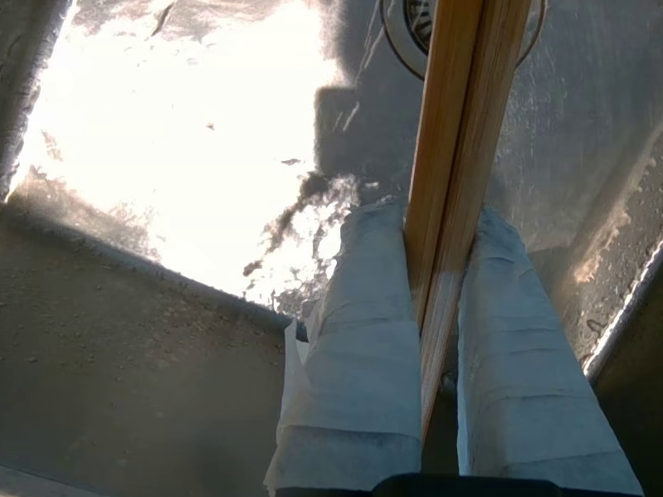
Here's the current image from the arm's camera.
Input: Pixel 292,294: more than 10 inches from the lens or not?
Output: yes
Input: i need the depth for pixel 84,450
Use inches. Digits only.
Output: 9.5
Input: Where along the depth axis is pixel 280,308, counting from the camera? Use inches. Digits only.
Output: 16.7
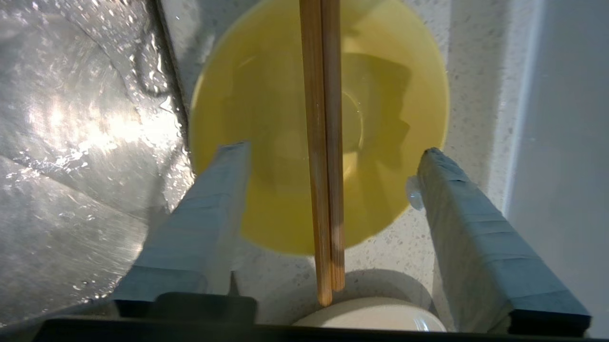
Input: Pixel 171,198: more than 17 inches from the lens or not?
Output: no
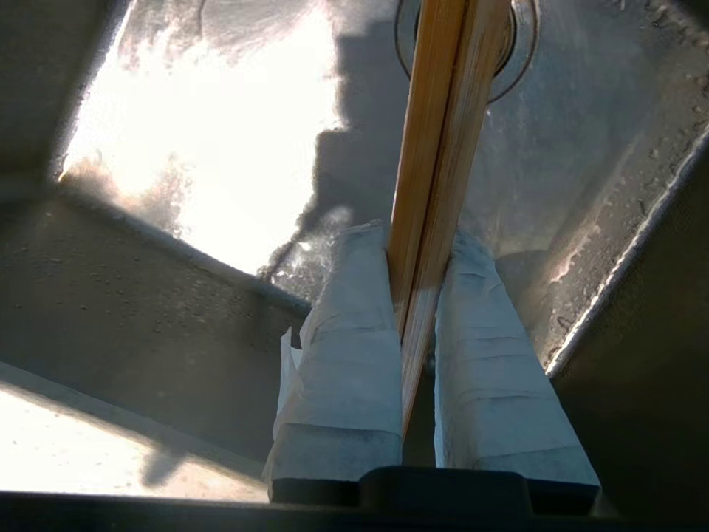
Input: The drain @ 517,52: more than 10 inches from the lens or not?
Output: yes
